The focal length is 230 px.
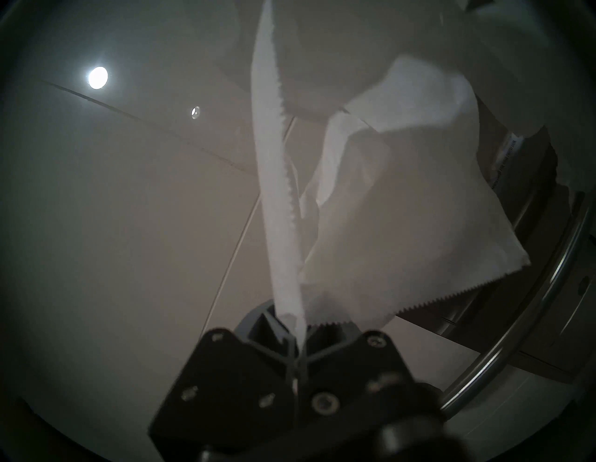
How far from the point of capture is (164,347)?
339mm

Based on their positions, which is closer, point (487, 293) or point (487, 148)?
point (487, 148)

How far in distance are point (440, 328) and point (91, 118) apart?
564 millimetres

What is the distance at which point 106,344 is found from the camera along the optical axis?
0.361 meters

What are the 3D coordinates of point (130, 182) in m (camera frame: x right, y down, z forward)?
(-0.222, -0.067, 0.276)

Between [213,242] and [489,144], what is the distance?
1.206 feet

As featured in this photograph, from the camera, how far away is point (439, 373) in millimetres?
302

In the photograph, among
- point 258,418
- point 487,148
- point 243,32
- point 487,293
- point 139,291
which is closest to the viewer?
point 258,418

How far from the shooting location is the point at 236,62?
0.228 meters

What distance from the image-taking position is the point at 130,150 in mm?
265

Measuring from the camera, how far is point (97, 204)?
11.41 inches

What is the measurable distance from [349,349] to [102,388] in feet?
2.215

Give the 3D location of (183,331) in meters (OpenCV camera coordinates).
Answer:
(-0.174, 0.151, 0.324)

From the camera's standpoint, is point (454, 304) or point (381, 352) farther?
point (454, 304)

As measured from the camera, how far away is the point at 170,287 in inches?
12.10

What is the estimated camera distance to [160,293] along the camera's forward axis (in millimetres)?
312

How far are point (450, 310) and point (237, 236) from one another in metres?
0.289
